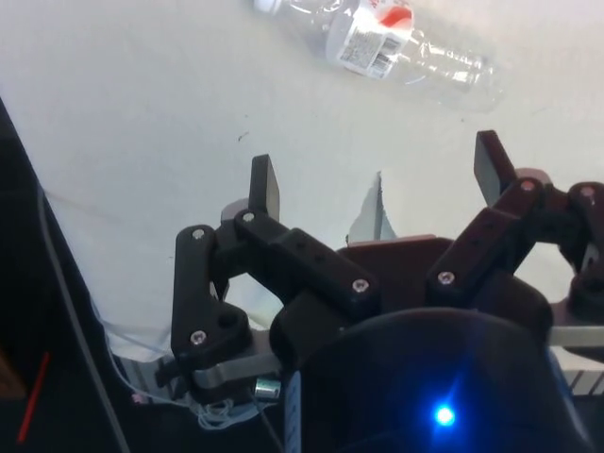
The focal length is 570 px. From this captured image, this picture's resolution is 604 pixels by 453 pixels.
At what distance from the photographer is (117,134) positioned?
591 millimetres

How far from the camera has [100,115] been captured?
574mm

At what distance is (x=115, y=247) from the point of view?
714mm

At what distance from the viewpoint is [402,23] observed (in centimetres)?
45.3

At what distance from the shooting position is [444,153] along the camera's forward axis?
61.3cm

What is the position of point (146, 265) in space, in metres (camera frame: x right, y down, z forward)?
(-0.201, 0.038, 0.739)

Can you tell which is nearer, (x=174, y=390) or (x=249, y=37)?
(x=249, y=37)

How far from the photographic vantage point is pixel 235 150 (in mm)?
607

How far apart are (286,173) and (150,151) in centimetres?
14.6

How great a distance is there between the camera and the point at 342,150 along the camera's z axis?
60.8 centimetres

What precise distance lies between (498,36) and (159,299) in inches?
20.97

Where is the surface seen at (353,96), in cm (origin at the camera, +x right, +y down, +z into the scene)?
(4.9, -13.6, 56.1)

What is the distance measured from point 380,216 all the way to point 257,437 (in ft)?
1.81

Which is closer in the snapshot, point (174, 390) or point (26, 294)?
point (174, 390)

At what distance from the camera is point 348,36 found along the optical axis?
453 mm

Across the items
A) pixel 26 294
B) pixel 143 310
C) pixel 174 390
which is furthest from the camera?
pixel 26 294

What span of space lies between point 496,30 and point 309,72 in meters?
0.17

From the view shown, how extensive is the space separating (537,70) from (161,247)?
1.519 feet

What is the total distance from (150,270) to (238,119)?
0.876ft

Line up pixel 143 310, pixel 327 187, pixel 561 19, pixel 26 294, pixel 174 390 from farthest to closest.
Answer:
pixel 26 294 > pixel 174 390 > pixel 143 310 > pixel 327 187 > pixel 561 19

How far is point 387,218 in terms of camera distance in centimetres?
66.9

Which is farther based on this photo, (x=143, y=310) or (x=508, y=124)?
(x=143, y=310)

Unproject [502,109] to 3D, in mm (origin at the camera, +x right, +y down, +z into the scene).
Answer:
(197, -126, 573)
